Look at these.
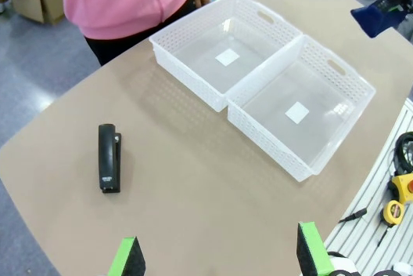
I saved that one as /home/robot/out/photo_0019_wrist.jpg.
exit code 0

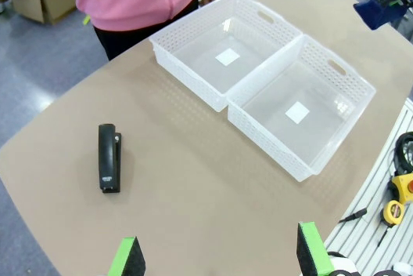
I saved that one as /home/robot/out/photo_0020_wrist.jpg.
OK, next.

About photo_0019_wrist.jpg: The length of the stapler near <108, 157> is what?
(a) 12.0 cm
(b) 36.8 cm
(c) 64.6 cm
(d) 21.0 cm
a

